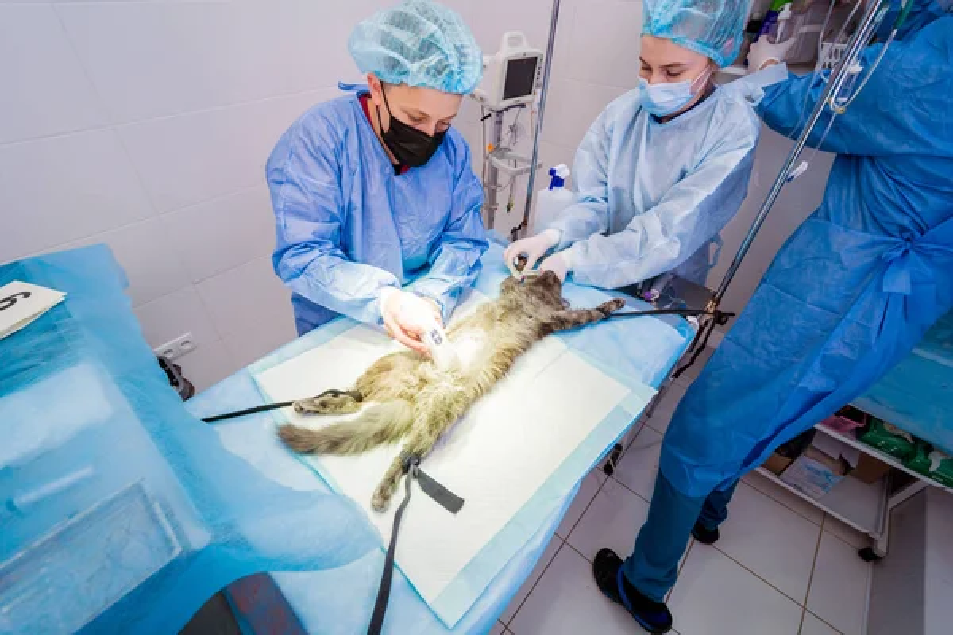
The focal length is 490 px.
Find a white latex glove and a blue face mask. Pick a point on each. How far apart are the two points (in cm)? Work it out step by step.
White latex glove: at (407, 316), depth ≈ 93.9 cm
Blue face mask: at (667, 94), depth ≈ 101.6 cm
Offset in the image plane ≈ 70.7 cm
Depth offset = 101.6 − 93.9 = 7.7 cm
Distance = √(offset in the image plane² + depth offset²) = √(70.7² + 7.7²) = 71.1 cm
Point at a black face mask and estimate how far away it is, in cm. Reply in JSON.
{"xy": [408, 140], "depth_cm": 98.4}
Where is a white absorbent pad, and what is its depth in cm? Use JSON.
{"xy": [470, 456], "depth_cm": 80.4}
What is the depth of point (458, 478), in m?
0.774
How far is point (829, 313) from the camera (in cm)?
97.7
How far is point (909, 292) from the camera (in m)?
0.910
